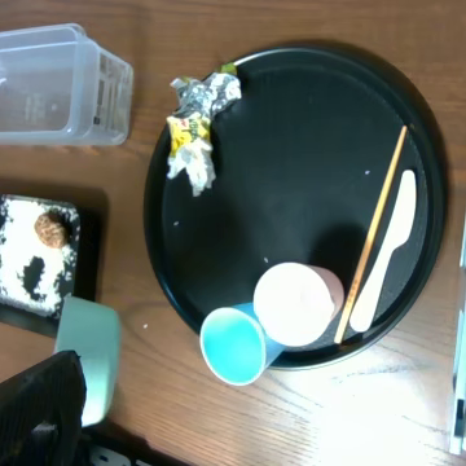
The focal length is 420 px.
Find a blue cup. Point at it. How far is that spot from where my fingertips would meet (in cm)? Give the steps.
Where the fingertips would meet: pixel (295, 385), depth ~ 9.5 cm
Blue cup: pixel (241, 351), depth ~ 42.5 cm
Ahead = object depth - fingertip depth = 42.5 - 9.5 = 33.0 cm
Right of the fingertips ~ -5.5 cm
Down from the fingertips ~ 8.7 cm
Straight-line distance = sqrt(ahead**2 + right**2 + down**2) = sqrt(33.0**2 + (-5.5)**2 + 8.7**2) = 34.6 cm
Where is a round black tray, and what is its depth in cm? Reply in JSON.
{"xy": [304, 136], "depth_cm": 47.6}
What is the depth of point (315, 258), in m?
0.47
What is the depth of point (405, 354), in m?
0.44
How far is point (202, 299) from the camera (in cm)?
52.2
